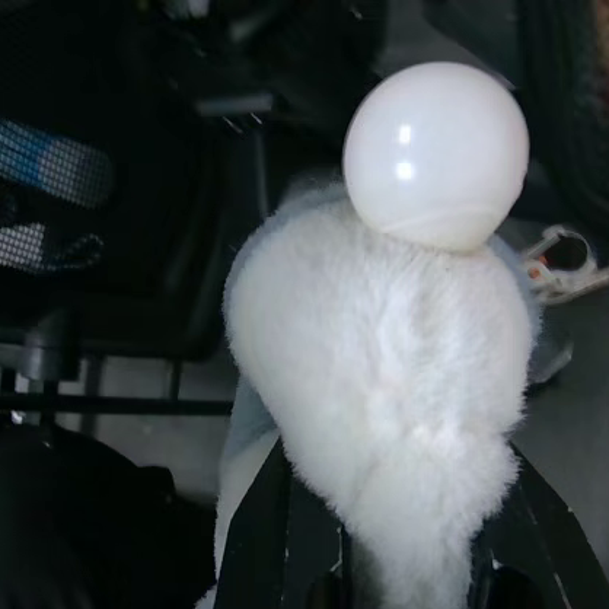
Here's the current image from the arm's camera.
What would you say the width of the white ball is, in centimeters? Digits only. 2.3
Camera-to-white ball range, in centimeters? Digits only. 6.5
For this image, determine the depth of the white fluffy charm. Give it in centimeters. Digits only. 6.5
